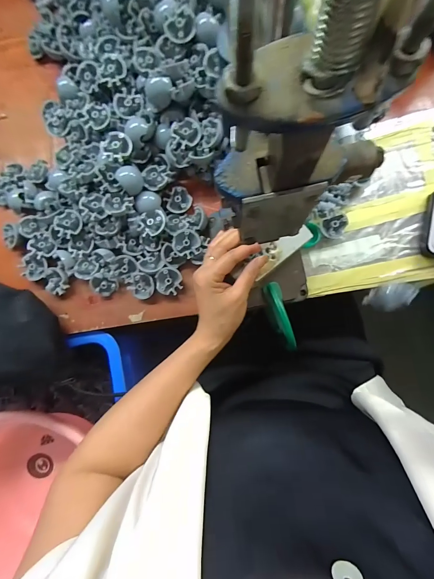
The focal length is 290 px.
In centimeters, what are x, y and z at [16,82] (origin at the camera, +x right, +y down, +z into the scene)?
(-33.4, -34.4, 47.6)

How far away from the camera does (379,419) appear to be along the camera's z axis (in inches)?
10.20

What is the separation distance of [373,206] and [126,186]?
0.340 m

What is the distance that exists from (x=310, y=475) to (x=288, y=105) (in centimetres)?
24.5

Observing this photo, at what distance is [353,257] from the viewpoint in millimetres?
397

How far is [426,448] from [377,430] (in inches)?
1.59

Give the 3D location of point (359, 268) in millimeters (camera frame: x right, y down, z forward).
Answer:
(195, -28, 391)

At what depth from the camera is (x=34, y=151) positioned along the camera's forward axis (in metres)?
0.476

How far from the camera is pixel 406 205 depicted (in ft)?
1.292

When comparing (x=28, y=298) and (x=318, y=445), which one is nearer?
(x=318, y=445)

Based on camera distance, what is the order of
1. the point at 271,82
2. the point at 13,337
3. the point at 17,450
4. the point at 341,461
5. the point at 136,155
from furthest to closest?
the point at 17,450
the point at 136,155
the point at 13,337
the point at 341,461
the point at 271,82

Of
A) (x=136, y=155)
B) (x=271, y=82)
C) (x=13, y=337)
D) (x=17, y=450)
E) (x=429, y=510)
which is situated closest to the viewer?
(x=271, y=82)

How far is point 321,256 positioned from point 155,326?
0.273 metres

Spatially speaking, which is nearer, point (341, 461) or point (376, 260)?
point (341, 461)

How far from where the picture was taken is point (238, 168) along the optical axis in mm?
177

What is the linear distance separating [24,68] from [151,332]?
49.0 centimetres

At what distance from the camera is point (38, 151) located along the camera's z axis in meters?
0.477

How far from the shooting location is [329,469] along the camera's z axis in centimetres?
22.4

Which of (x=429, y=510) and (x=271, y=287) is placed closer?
(x=429, y=510)

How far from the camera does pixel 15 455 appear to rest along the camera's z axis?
54.9 cm

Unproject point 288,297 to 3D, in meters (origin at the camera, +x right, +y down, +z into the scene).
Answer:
(0.092, 0.011, 0.369)

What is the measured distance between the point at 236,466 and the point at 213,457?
0.064 feet

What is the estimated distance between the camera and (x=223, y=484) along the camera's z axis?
0.211 m
